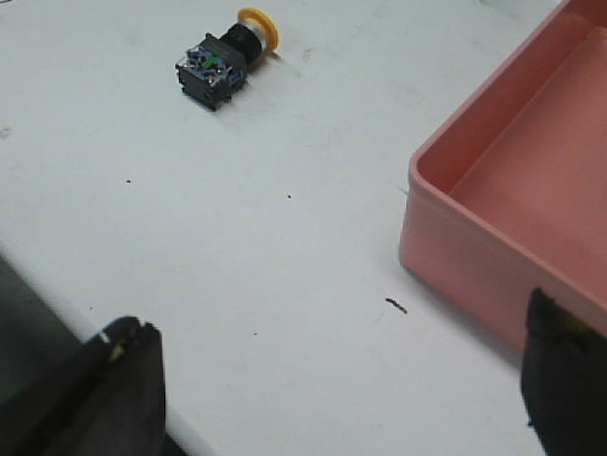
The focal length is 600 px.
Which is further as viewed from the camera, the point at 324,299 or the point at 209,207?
the point at 209,207

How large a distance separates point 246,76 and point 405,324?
21.9 centimetres

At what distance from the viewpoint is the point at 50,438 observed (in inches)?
3.10

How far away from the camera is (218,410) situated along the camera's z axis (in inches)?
13.22

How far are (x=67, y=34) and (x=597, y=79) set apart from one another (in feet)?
1.364

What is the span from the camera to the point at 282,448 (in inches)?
12.89

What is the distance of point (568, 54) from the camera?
0.463 m

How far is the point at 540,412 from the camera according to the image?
10.7 centimetres

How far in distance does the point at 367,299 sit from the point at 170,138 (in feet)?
0.588

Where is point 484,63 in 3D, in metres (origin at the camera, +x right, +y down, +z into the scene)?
(0.146, -0.132, 0.472)

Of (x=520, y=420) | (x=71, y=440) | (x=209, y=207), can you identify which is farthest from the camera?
(x=209, y=207)

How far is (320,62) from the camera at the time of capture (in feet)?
1.533

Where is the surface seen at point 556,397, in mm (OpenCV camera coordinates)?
(42, 28, 100)

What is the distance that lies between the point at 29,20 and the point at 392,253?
0.335 m

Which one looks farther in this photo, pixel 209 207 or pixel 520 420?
pixel 209 207

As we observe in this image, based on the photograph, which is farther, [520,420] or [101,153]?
[101,153]

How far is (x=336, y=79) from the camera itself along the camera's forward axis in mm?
459

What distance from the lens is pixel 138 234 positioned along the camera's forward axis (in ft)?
1.264

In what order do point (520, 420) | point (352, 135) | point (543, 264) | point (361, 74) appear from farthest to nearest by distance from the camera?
point (361, 74) → point (352, 135) → point (520, 420) → point (543, 264)

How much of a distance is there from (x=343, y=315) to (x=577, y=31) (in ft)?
0.910

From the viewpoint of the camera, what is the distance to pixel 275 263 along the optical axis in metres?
0.380

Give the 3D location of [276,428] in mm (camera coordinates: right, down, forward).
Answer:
(-14, 108, 332)

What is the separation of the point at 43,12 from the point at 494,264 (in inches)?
15.62
